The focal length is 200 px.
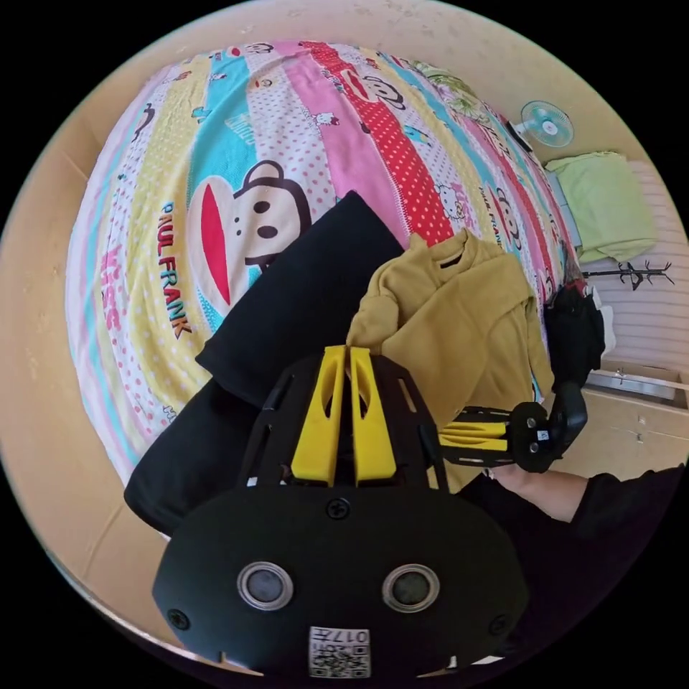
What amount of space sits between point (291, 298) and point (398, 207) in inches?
8.95

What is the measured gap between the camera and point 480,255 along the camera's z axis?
0.971ft

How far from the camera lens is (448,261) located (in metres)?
0.281

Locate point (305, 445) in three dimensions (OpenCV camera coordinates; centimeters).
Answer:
(-1.5, 3.4, 6.9)

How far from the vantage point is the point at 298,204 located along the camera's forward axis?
208 millimetres

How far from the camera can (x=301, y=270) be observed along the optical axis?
7.62 inches

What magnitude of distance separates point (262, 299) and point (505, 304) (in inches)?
16.34

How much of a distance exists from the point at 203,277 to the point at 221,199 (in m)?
0.102

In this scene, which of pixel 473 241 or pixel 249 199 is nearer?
pixel 249 199

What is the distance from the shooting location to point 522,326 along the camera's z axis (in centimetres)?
34.6

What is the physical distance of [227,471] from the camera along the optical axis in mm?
167

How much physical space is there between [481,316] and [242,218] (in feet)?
1.274

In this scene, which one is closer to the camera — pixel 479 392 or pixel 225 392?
pixel 225 392

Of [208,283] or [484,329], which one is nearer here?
[208,283]

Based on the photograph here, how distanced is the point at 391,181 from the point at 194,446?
1.440 ft

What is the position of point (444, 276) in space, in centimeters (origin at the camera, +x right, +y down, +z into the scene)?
(14.7, -11.2, 27.1)

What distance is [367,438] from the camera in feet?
0.235

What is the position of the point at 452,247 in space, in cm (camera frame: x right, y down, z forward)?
(17.4, -17.1, 28.1)

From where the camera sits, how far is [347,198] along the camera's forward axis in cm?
20.5

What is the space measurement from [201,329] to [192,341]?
0.017m

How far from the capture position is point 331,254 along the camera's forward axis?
0.656 feet
